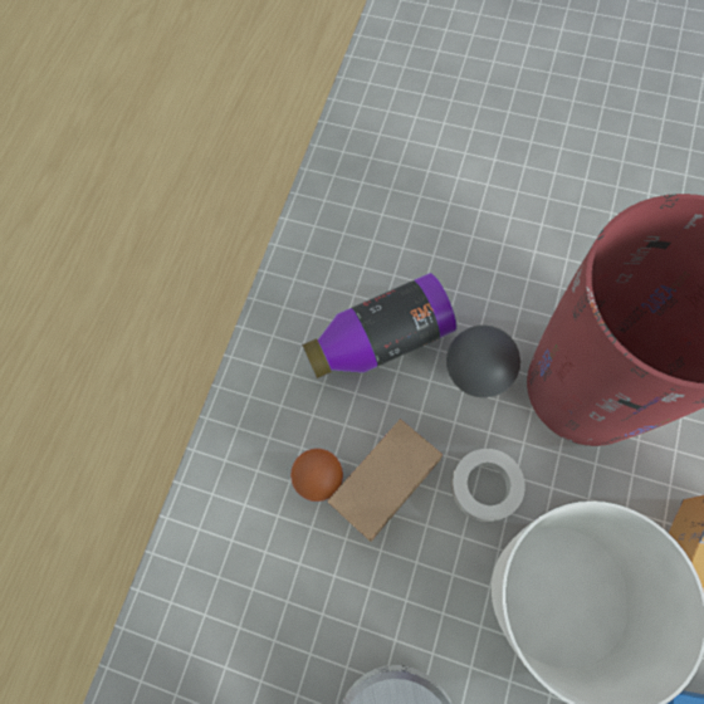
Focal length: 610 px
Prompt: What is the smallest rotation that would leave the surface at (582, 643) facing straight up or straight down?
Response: 0°

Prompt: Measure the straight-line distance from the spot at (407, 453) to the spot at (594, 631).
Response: 179 millimetres

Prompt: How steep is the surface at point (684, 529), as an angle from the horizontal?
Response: 90°

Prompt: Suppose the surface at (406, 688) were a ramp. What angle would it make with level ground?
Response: 1°

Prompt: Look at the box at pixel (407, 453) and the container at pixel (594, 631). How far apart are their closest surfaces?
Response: 74 millimetres

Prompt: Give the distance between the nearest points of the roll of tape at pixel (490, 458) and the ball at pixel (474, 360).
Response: 39 millimetres

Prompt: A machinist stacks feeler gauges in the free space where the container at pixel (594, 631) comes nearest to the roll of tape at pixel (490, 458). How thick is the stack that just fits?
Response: 14 millimetres

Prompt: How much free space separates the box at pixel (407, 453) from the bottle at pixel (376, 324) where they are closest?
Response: 47 millimetres

